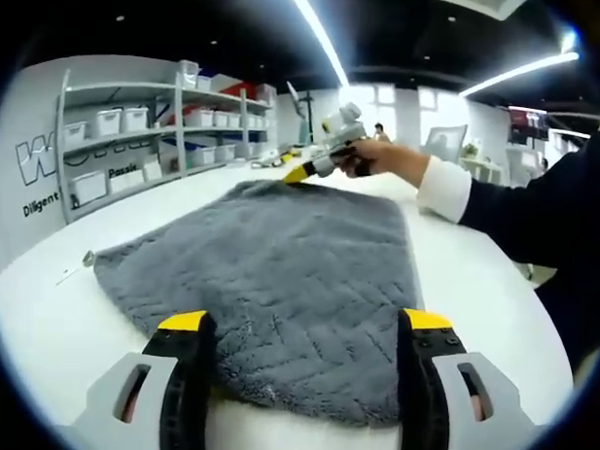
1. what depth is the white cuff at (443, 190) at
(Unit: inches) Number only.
10.9
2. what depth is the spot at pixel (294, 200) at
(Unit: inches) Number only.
12.4
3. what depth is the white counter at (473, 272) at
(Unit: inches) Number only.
6.0
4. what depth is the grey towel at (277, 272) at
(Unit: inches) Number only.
6.2
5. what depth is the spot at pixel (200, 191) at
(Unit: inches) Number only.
23.2
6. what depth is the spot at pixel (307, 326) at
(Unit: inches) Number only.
4.3
